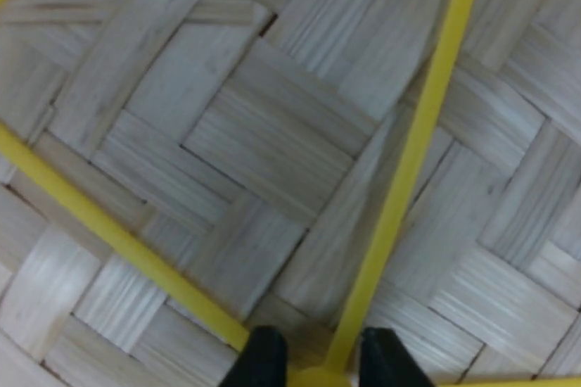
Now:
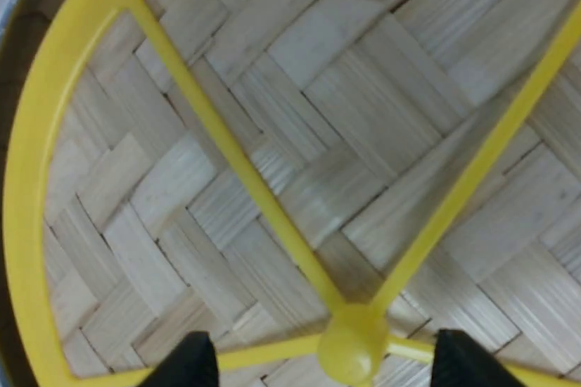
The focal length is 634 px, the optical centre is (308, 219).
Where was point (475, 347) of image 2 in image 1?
on the gripper
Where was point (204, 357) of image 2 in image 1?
on the gripper
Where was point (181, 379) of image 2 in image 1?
on the gripper
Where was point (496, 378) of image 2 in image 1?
on the gripper
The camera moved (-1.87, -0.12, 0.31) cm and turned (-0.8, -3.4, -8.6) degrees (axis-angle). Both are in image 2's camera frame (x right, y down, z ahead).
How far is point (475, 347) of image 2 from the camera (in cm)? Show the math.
In image 1: it moves with the camera, so can't triangulate
Depth by eye ≈ 10.7 cm
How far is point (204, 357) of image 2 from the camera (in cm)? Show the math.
In image 1: it moves with the camera, so can't triangulate
Depth by eye ≈ 10.6 cm
